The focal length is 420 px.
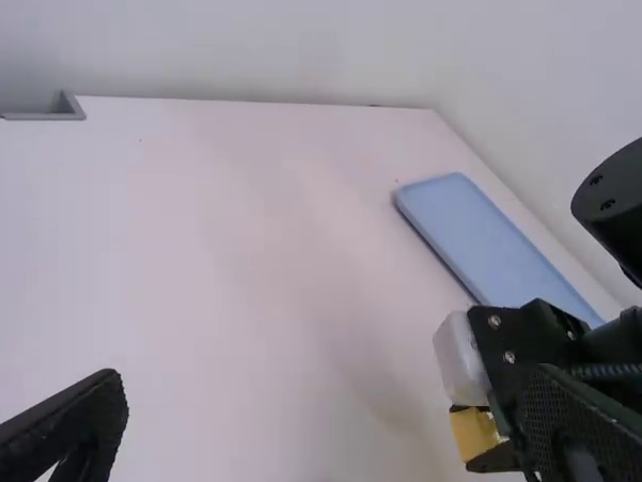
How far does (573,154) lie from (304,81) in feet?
1.675

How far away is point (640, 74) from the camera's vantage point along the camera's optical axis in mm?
647

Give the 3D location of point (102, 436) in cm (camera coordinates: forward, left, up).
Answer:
(8.6, 4.5, -4.0)

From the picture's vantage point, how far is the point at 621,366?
0.205 meters

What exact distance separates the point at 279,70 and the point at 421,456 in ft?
1.513

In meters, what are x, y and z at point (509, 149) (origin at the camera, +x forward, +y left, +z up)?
(0.818, -0.372, 0.182)

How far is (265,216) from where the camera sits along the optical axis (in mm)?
398

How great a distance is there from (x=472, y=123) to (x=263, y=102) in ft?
1.592

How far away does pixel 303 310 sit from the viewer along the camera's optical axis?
350mm

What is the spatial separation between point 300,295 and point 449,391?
0.177 m

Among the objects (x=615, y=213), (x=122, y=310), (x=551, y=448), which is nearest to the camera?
(x=551, y=448)

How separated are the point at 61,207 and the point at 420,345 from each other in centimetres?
32.4

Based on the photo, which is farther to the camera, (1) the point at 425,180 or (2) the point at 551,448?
(1) the point at 425,180

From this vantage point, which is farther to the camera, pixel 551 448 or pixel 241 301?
pixel 241 301

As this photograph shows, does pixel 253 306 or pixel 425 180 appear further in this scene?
pixel 425 180

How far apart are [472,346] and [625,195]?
0.094 m

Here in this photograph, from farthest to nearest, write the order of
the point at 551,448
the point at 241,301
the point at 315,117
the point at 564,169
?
1. the point at 564,169
2. the point at 315,117
3. the point at 241,301
4. the point at 551,448

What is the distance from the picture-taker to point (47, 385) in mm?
220

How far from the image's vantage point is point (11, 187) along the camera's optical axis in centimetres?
27.8

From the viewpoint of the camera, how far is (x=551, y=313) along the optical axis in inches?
9.45

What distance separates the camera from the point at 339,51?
0.578m

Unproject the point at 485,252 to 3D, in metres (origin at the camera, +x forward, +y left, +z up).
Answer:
(0.601, -0.238, -0.017)

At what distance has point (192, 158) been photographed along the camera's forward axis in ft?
1.294
